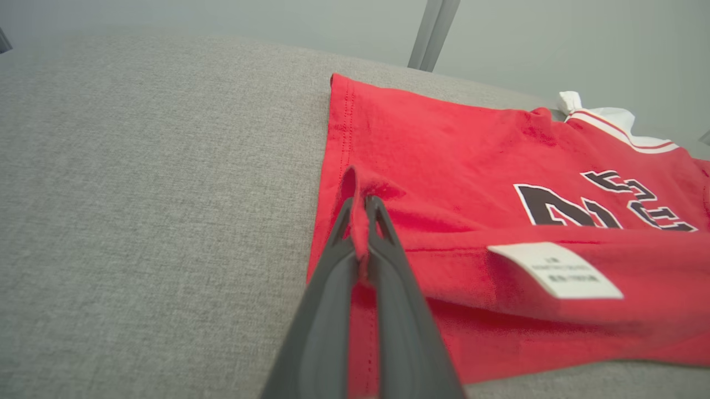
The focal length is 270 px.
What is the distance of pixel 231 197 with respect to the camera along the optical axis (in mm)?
153

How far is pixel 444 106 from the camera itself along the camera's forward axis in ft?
0.832

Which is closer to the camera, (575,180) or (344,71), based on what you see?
(575,180)

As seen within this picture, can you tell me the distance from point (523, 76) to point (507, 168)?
0.625 m

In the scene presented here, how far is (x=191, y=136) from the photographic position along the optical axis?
18.0cm

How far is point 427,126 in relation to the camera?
0.227 m

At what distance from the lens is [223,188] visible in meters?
0.156

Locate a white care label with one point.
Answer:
(554,270)

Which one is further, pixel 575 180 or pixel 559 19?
pixel 559 19

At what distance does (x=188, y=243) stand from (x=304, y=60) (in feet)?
0.790

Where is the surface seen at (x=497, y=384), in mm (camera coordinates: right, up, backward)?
(65, -88, -119)

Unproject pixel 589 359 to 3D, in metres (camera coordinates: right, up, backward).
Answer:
(0.119, -0.086, -0.130)

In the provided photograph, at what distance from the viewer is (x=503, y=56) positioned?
25.58 inches

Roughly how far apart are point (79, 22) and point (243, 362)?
0.849 metres

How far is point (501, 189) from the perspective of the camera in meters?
0.199

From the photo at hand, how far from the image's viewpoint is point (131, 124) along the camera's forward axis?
17.9 cm

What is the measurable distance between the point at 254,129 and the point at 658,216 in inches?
12.85

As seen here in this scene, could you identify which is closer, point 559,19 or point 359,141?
point 359,141
